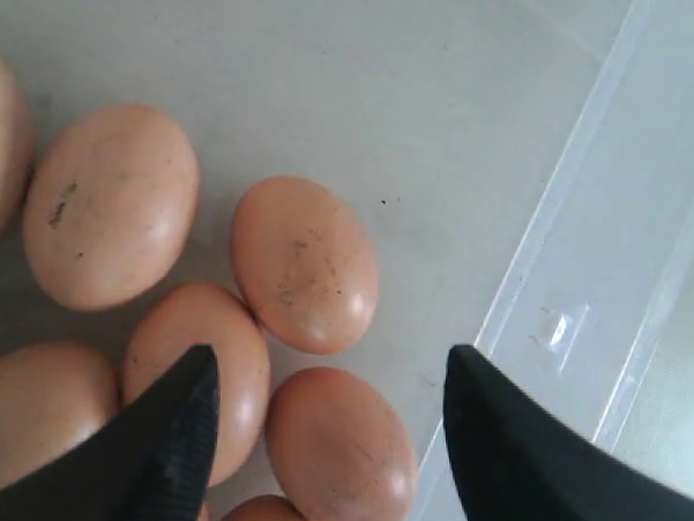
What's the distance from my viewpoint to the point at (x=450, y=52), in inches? Approx. 8.7 in.
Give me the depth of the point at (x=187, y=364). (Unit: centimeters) Approx. 10.7 cm.
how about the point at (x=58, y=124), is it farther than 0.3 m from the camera No.
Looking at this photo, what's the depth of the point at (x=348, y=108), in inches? Approx. 8.2 in.
